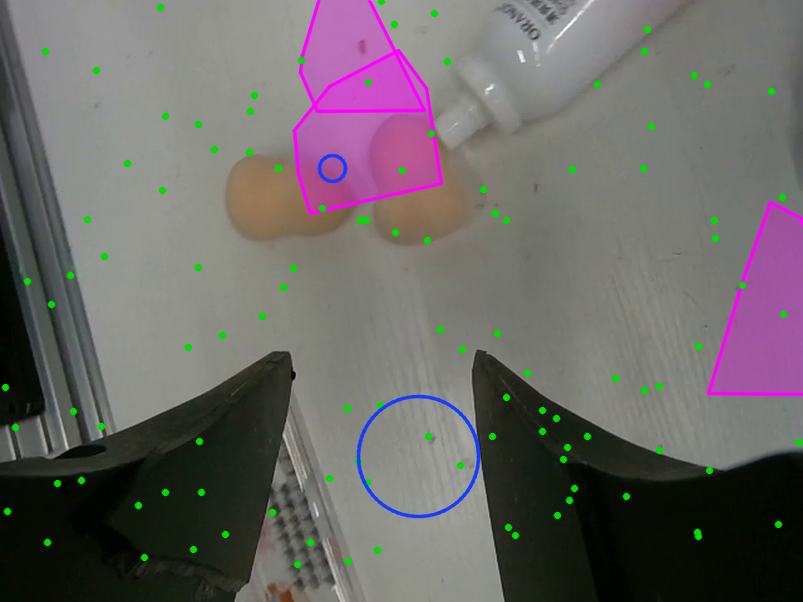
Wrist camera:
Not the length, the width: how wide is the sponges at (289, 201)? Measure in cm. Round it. Approximately 3 centimetres.
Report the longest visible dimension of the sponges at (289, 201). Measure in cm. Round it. About 6 centimetres, I think.
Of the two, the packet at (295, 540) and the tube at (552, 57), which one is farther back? The packet sits farther back.
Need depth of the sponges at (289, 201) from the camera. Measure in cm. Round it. 21 centimetres, roughly.
